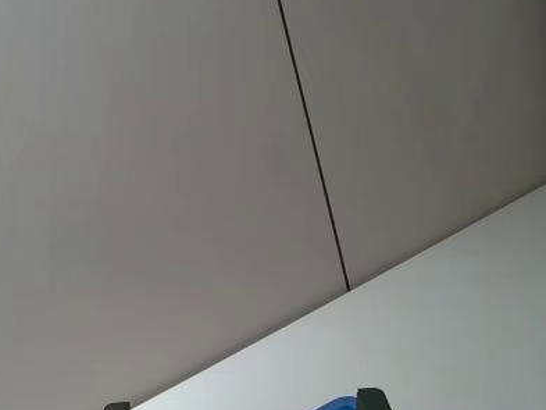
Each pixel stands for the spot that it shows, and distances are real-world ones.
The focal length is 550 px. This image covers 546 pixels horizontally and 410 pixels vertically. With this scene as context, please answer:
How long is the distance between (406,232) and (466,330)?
193 millimetres

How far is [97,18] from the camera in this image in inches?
18.56

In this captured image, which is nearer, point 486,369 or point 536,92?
point 486,369

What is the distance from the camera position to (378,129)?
25.96 inches

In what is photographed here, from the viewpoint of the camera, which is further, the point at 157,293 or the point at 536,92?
the point at 536,92

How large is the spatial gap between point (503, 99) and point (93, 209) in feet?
1.853

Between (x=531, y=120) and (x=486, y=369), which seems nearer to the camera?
(x=486, y=369)

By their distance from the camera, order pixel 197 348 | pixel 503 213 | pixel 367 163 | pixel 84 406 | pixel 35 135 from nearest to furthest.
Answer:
pixel 35 135 → pixel 84 406 → pixel 197 348 → pixel 367 163 → pixel 503 213

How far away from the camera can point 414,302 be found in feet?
1.971

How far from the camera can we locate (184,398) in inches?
20.24

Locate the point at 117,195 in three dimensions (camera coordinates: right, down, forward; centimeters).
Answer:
(-14.4, -0.9, 49.5)

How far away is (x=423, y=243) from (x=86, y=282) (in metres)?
0.434

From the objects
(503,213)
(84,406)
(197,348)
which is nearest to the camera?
(84,406)

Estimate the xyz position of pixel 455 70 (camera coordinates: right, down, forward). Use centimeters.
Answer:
(22.3, -16.6, 71.1)

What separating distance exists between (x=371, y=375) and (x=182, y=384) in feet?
0.602

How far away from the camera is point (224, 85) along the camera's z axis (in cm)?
54.6

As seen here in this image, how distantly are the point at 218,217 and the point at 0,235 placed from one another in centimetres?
21.0

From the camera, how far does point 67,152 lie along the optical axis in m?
0.466

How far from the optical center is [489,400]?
0.432 meters

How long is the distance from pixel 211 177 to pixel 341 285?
0.710 feet

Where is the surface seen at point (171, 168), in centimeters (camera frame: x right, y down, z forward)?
(-9.8, -3.5, 52.3)

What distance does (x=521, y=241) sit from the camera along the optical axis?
26.98 inches

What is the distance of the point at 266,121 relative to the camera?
22.70 inches
